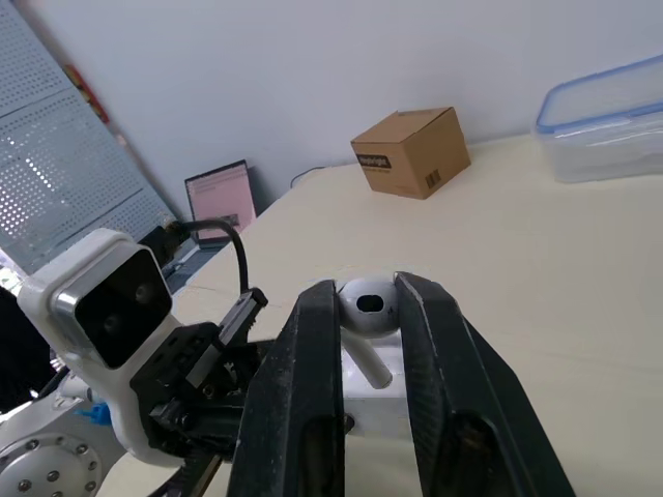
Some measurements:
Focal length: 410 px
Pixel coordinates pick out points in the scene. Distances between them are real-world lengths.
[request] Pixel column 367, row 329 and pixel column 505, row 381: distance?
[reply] approximately 1.4 inches
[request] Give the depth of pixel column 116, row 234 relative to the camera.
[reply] approximately 6.8 inches
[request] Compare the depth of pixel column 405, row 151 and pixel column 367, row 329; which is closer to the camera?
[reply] pixel column 367, row 329
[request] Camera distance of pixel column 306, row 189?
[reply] approximately 34.3 inches
